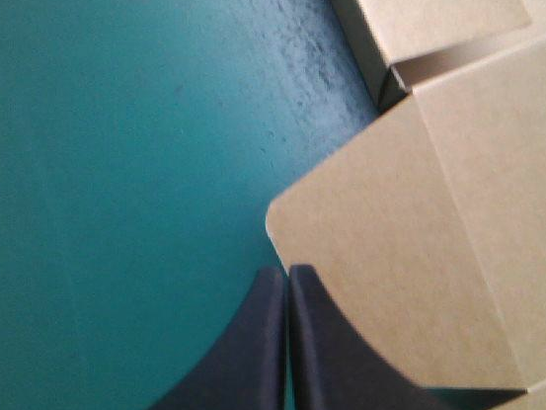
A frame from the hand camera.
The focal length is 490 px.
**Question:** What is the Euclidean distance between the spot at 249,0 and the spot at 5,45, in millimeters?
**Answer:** around 195mm

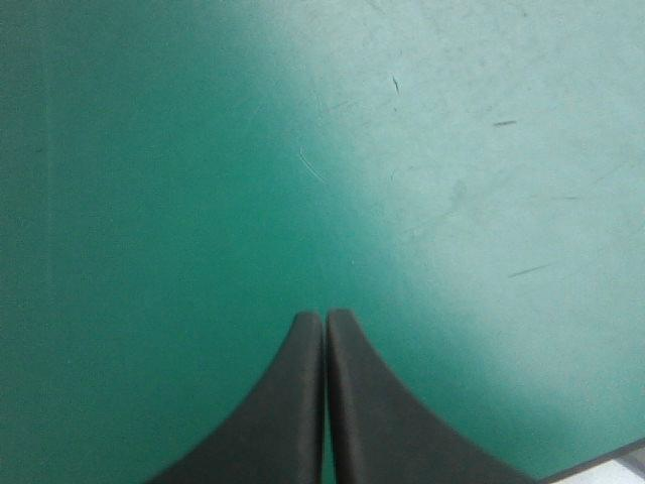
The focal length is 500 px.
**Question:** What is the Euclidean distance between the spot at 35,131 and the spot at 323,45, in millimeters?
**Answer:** around 159mm

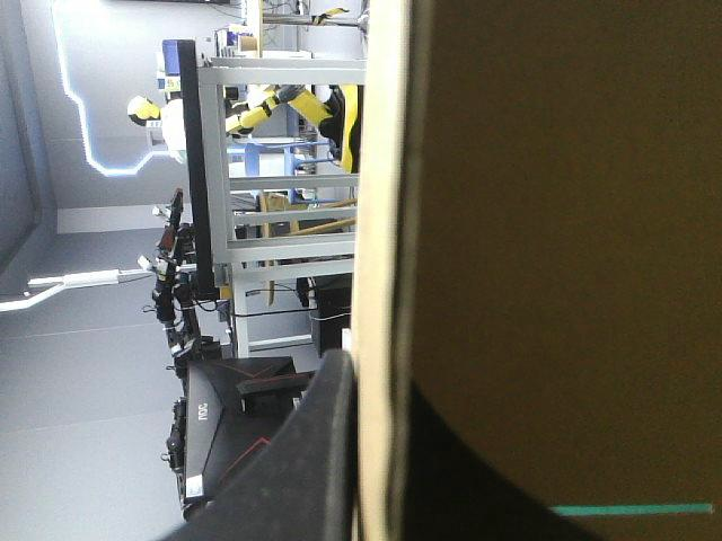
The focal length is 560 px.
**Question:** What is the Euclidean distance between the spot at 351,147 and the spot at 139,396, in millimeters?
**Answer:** around 1735mm

